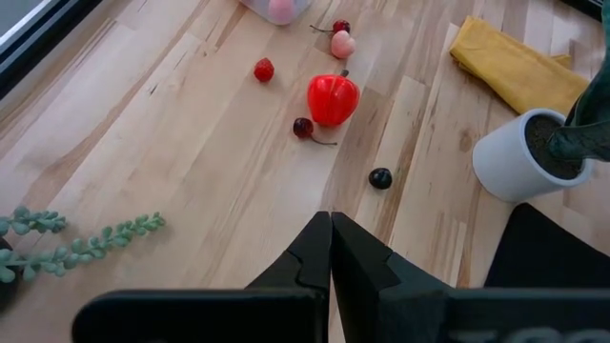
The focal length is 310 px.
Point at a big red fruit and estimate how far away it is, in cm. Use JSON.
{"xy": [333, 100], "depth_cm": 32.6}
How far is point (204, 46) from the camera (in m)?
0.362
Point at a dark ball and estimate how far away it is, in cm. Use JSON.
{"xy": [380, 178], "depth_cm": 33.7}
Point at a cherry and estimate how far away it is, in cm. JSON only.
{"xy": [304, 128], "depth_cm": 33.7}
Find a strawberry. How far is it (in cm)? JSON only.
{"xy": [264, 70], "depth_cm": 34.9}
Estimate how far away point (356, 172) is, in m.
0.354
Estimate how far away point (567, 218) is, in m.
0.402
